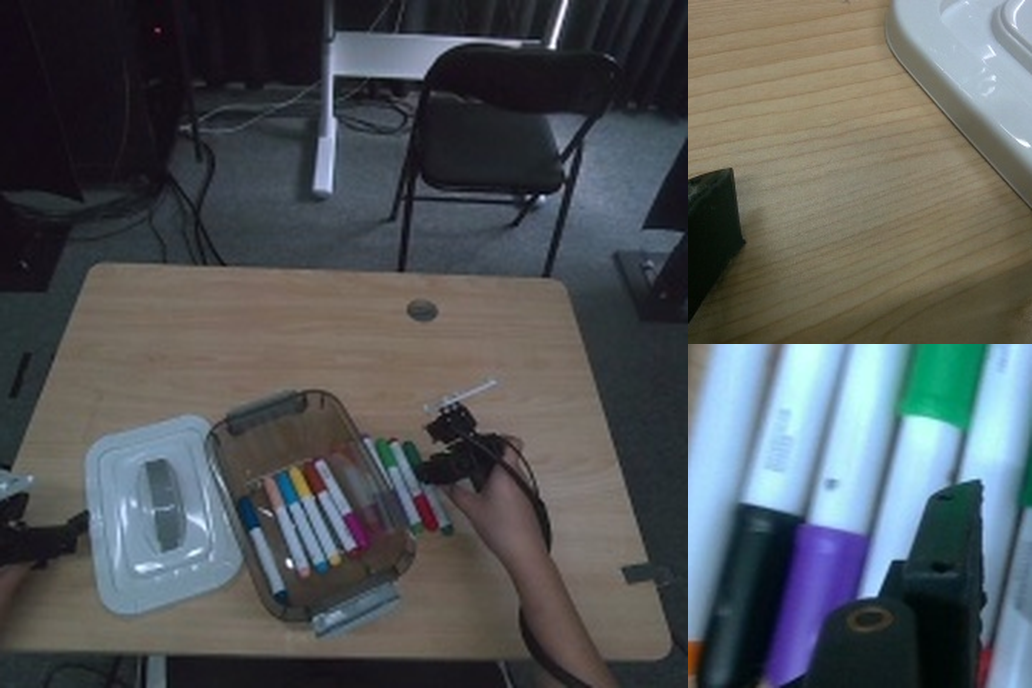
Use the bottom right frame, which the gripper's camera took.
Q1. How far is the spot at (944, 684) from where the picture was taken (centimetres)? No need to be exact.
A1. 8 centimetres

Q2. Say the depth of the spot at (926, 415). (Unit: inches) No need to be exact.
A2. 5 inches

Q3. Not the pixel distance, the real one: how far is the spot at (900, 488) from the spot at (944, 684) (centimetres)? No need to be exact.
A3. 6 centimetres

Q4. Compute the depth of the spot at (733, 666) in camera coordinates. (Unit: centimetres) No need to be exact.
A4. 14 centimetres

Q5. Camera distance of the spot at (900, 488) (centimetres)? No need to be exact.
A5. 13 centimetres

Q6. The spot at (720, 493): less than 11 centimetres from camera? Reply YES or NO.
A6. NO

